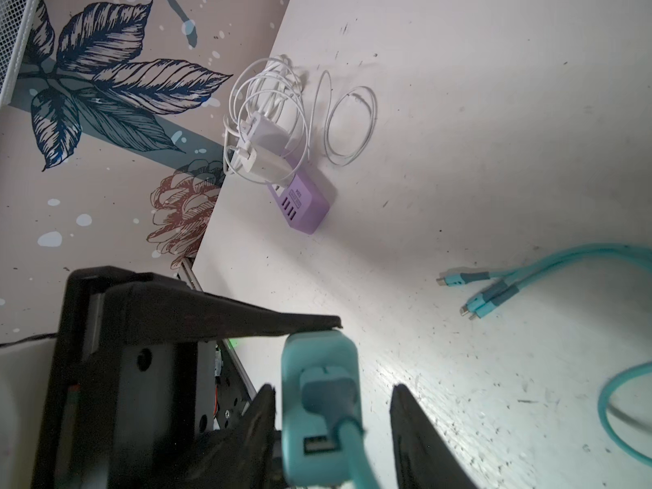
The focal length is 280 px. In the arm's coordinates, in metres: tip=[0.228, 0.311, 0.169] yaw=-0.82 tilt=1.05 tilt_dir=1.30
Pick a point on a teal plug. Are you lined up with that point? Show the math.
Teal plug: at (293, 406)
Where the gripper would land if it went straight down: (330, 397)
Offset right in the picture ≈ -0.003 m
Offset up in the picture ≈ -0.002 m
Picture right, in the arm's axes = (cos(yaw), sin(yaw)) = (cos(-0.82), sin(-0.82)) = (0.682, -0.731)
Picture up, in the arm's axes = (-sin(yaw), cos(yaw)) = (0.731, 0.682)
Move = offset right · picture right + offset up · picture up = -0.003 · (0.682, -0.731) + (-0.002) · (0.731, 0.682) = (-0.004, 0.001) m
Goal = tip + move = (0.228, 0.311) + (-0.004, 0.001) = (0.224, 0.312) m
Distance to move = √((-0.004)² + 0.001²) = 0.004 m
Lined up (within 0.02 m)? 0.004 < 0.02, so yes
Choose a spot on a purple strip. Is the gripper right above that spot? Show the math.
Purple strip: at (303, 207)
Where the gripper would land if it went straight down: (330, 397)
Offset right in the picture ≈ -0.157 m
Offset up in the picture ≈ 0.168 m
Picture right, in the arm's axes = (cos(yaw), sin(yaw)) = (cos(-0.82), sin(-0.82)) = (0.682, -0.731)
Picture up, in the arm's axes = (-sin(yaw), cos(yaw)) = (0.731, 0.682)
Move = offset right · picture right + offset up · picture up = -0.157 · (0.682, -0.731) + 0.168 · (0.731, 0.682) = (0.016, 0.229) m
Goal = tip + move = (0.228, 0.311) + (0.016, 0.229) = (0.244, 0.540) m
Distance to move = √(0.016² + 0.229²) = 0.230 m
Lined up (within 0.02 m)? 0.230 ≥ 0.02, so no
